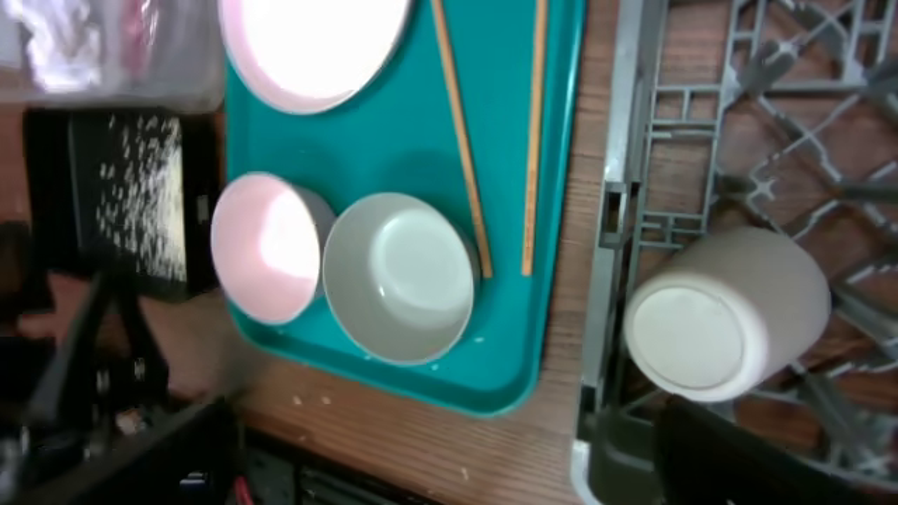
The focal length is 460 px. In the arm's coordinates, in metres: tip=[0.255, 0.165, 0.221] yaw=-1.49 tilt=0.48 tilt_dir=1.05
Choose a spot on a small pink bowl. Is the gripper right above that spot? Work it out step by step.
Small pink bowl: at (272, 219)
Where the gripper would land: (584, 252)
Gap right in the picture ≈ -0.268 m
Gap up in the picture ≈ 0.011 m
Picture right, in the arm's axes = (cos(yaw), sin(yaw)) = (cos(-1.49), sin(-1.49)) = (0.081, -0.997)
Picture up, in the arm's axes = (-sin(yaw), cos(yaw)) = (0.997, 0.081)
Move = gap right × picture right + gap up × picture up = -0.268 × (0.081, -0.997) + 0.011 × (0.997, 0.081) = (-0.011, 0.268) m
Goal = tip + move = (0.255, 0.165) + (-0.011, 0.268) = (0.244, 0.433) m
Distance to move = √((-0.011)² + 0.268²) = 0.268 m
Lined up (within 0.02 m)? 0.268 ≥ 0.02, so no
